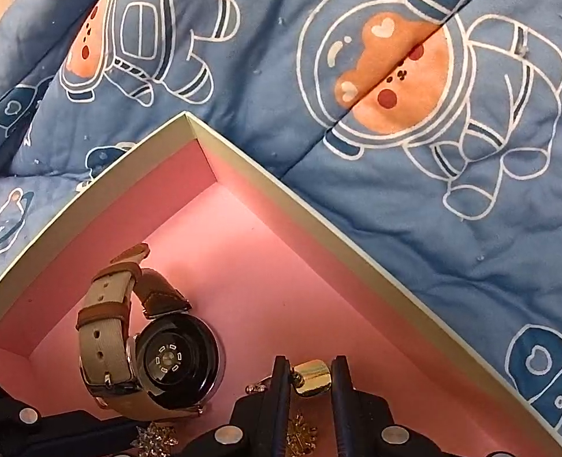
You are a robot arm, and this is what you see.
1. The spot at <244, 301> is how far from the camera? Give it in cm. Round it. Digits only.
15
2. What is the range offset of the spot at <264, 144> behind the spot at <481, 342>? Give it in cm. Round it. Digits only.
4
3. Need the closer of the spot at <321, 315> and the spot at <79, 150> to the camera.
spot at <321, 315>
